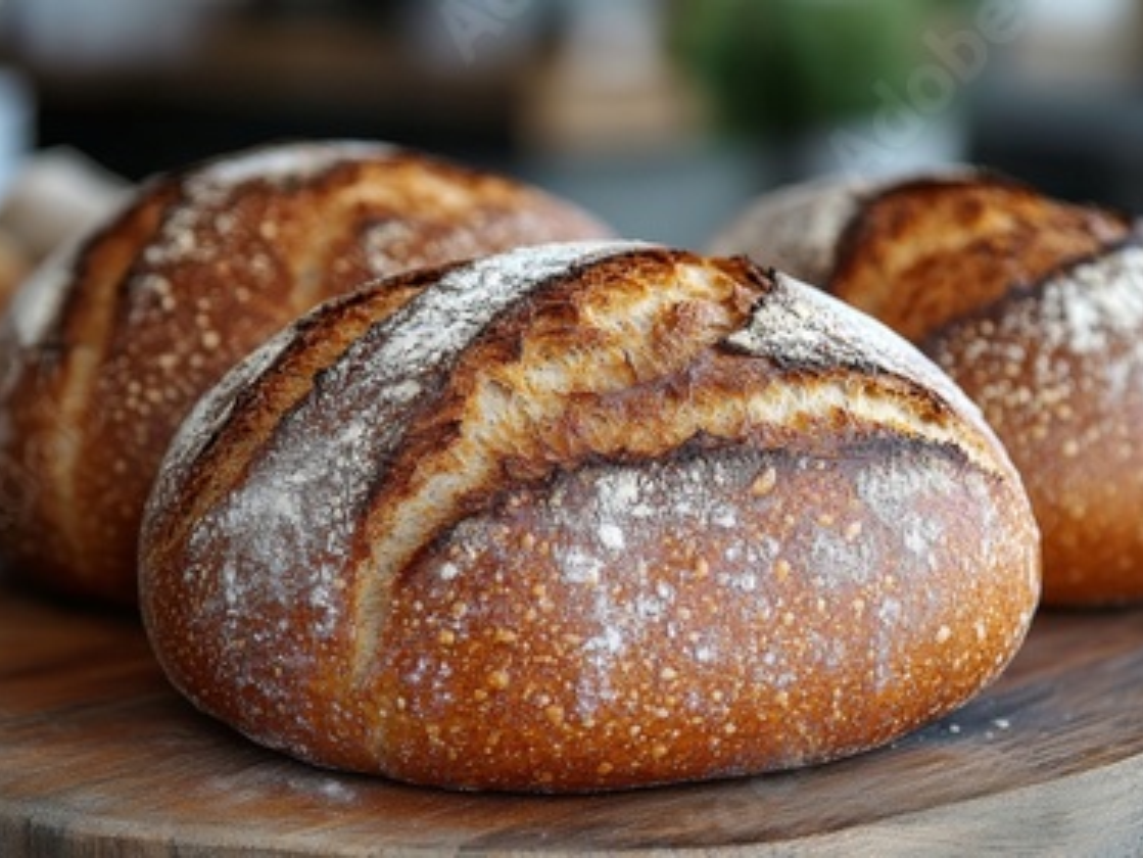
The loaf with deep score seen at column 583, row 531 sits 738 millimeters from the camera.
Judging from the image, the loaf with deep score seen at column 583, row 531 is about 210 millimeters long.
